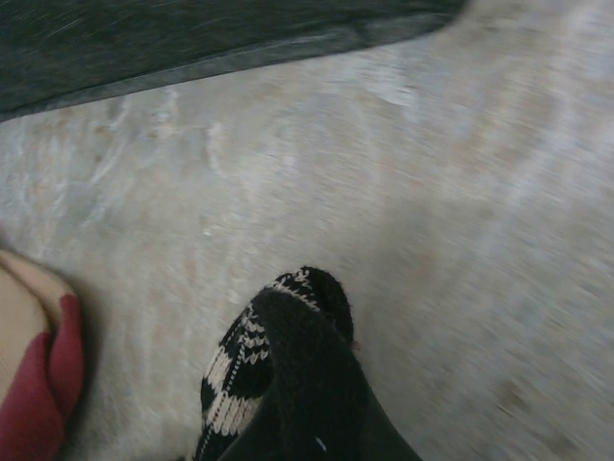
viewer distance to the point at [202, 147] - 164mm
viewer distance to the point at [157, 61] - 172mm
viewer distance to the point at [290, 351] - 71mm
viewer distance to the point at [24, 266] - 202mm
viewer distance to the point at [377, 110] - 128mm
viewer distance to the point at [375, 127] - 127mm
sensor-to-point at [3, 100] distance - 233mm
